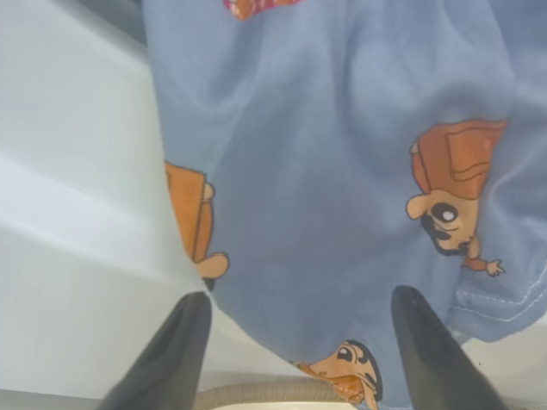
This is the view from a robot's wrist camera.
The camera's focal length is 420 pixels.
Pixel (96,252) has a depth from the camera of 6.9 inches.
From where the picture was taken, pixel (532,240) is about 5.0 inches away.
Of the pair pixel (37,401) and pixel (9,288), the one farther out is pixel (37,401).
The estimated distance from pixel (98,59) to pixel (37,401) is 13.6 inches.
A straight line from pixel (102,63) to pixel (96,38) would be 0.3 inches long.
